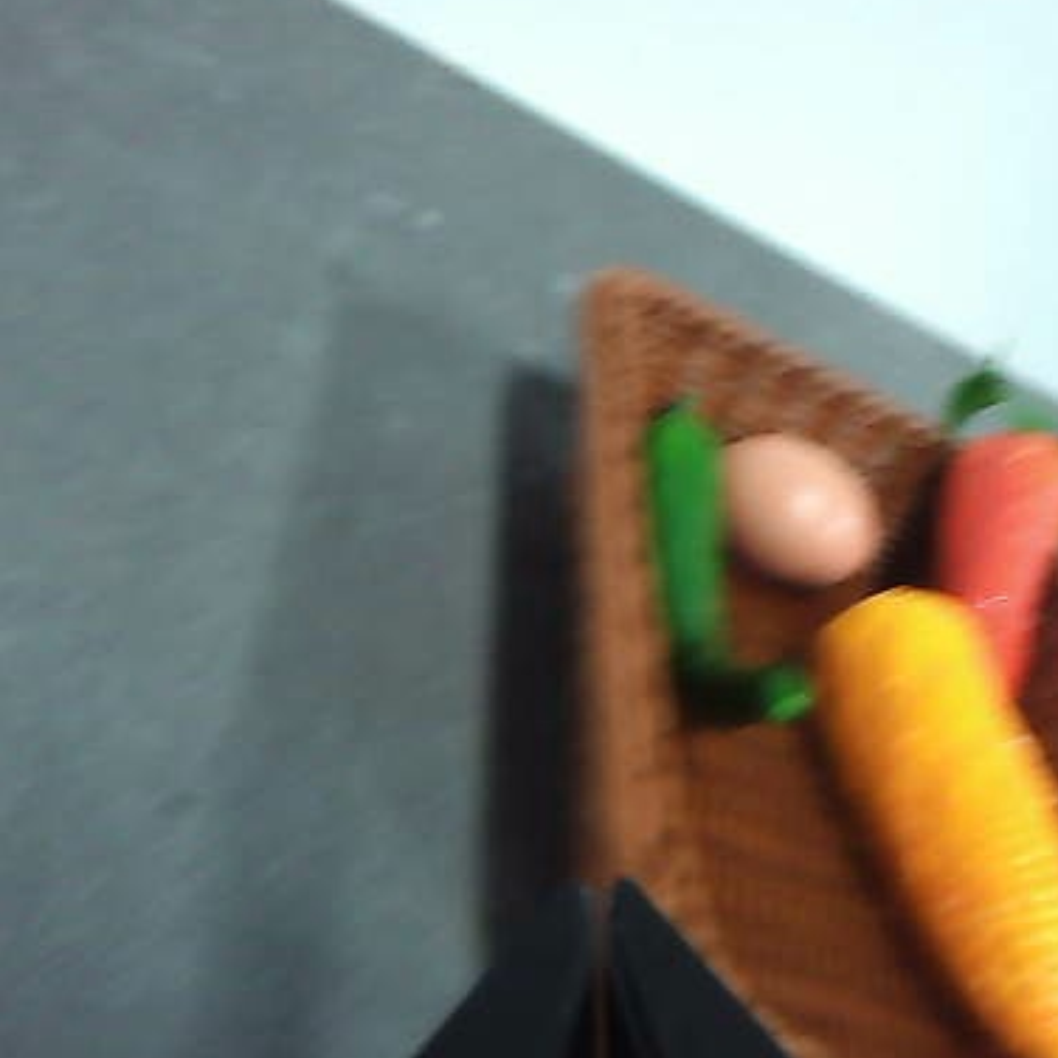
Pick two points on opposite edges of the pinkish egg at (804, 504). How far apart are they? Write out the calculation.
True span ≈ 4.8 cm
Endpoints: (800, 440), (810, 586)
Span in pixels = √((810 − 800)² + (586 − 440)²) = 146 px
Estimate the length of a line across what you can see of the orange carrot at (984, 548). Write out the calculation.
True span ≈ 3.9 cm
Endpoints: (939, 534), (1054, 570)
Span in pixels = √((1054 − 939)² + (570 − 534)²) = 121 px
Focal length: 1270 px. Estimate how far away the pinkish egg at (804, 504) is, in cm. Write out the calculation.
Depth = focal length × true span / span in pixels = 1270 × 4.8 / 146 = 41.8 cm
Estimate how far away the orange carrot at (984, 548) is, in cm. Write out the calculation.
Depth = focal length × true span / span in pixels = 1270 × 3.9 / 121 = 40.9 cm
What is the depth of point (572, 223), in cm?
60.7
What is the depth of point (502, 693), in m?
0.337
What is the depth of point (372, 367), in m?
0.422
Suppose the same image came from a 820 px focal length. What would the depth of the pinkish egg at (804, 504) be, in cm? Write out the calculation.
Depth = focal length × true span / span in pixels = 820 × 4.8 / 146 = 27.0 cm
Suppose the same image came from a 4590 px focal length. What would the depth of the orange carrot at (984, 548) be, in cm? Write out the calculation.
Depth = focal length × true span / span in pixels = 4590 × 3.9 / 121 = 147.9 cm
